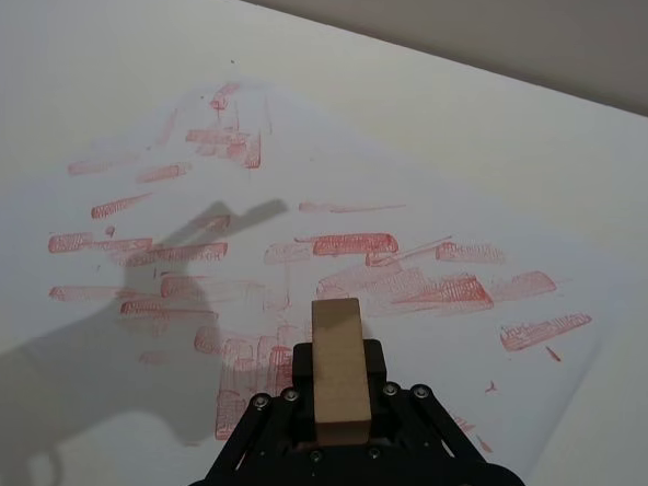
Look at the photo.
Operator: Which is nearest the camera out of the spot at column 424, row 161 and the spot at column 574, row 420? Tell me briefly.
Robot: The spot at column 574, row 420 is in front.
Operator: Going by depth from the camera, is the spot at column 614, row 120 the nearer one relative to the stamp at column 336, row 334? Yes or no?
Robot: No.
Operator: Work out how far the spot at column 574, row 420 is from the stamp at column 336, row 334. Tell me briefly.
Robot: ~0.086 metres
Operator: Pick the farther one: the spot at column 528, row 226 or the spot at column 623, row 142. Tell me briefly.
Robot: The spot at column 623, row 142 is farther.
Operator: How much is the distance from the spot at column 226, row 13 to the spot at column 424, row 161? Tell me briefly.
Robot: About 0.197 metres apart.
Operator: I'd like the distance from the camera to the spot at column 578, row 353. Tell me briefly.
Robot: I'd say 0.153 metres.
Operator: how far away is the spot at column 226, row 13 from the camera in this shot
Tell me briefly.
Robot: 0.307 metres from the camera.
